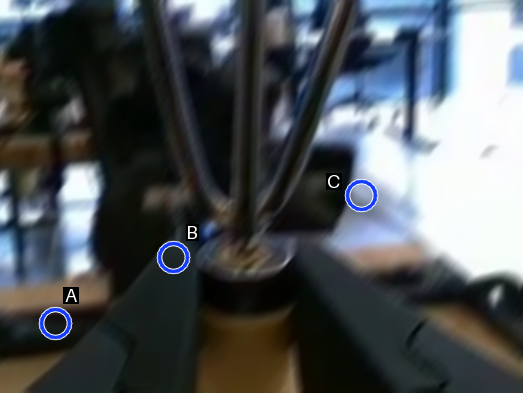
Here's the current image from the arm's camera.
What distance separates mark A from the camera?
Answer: About 27.1 in
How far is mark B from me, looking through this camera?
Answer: About 3.9 in
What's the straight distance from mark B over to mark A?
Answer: About 25.1 in
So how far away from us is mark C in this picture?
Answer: About 143.5 in
